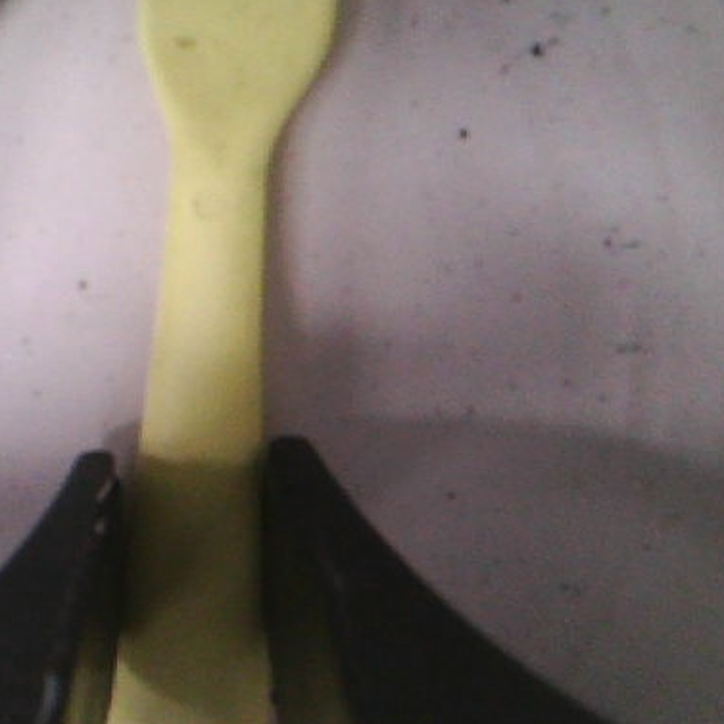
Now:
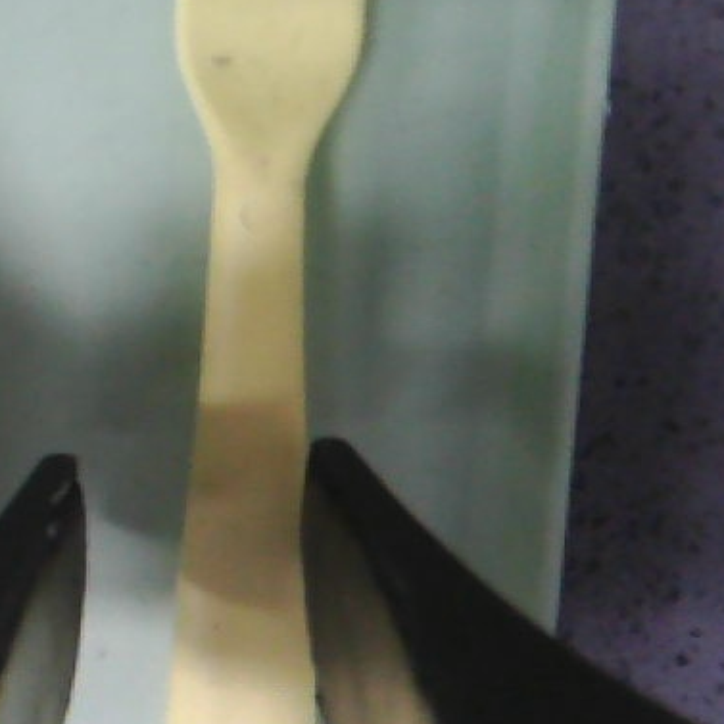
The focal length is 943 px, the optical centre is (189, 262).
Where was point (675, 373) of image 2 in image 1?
out of view
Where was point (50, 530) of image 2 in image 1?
on the gripper
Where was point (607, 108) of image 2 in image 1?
out of view
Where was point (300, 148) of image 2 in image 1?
moved
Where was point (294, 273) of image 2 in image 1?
moved
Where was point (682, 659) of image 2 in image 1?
out of view
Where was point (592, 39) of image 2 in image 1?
out of view
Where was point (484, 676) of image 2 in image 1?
on the gripper
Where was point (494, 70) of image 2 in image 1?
out of view
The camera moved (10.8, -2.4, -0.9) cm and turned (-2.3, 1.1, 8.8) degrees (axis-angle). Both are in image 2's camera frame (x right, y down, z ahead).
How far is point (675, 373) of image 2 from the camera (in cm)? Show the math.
In image 1: out of view, so can't triangulate
Depth by eye ≈ 14.0 cm
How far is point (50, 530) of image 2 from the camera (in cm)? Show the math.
In image 1: it moves with the camera, so can't triangulate
Depth by eye ≈ 9.2 cm
